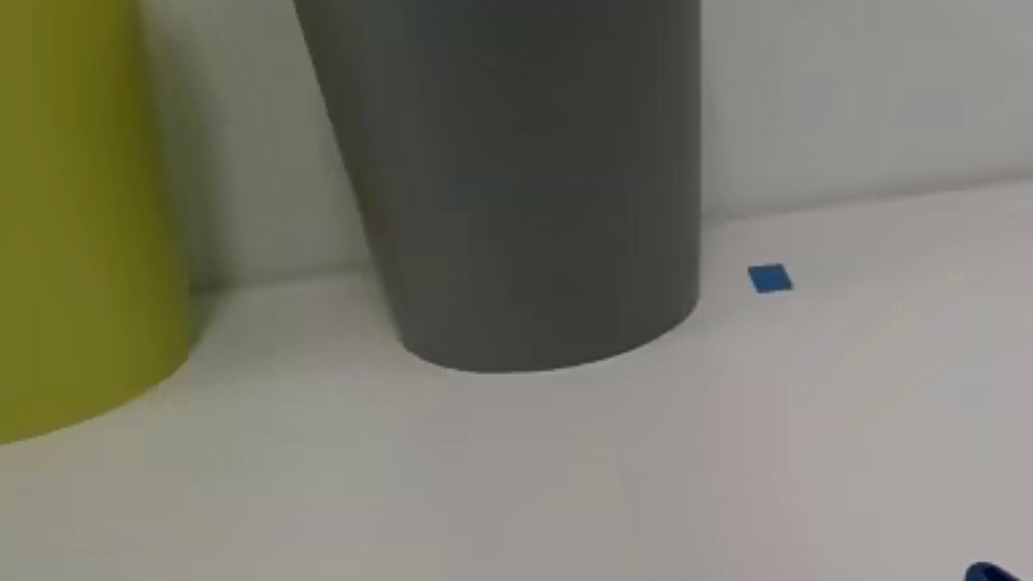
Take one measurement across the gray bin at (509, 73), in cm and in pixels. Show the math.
Physical size ≈ 16.2 cm
Edges: (335, 123), (697, 68)
Size in pixels = √((697 - 335)² + (123 - 68)²) = 366 px
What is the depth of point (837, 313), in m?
0.497
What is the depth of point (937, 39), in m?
0.621
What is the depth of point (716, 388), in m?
0.442
